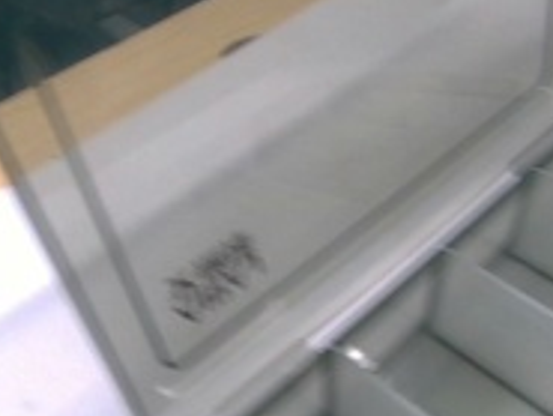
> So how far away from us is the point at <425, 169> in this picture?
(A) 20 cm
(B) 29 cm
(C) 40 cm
(A)
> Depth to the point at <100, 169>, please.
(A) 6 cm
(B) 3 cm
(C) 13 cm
(C)
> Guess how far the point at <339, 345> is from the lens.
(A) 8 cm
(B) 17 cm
(B)
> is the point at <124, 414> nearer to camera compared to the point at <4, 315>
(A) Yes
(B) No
(A)
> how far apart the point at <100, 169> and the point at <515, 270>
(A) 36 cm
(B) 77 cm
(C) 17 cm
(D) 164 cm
(C)
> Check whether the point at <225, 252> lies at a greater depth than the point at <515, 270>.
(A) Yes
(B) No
(B)
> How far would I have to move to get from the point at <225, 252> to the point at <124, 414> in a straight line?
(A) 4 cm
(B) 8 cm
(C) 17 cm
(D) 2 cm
(B)
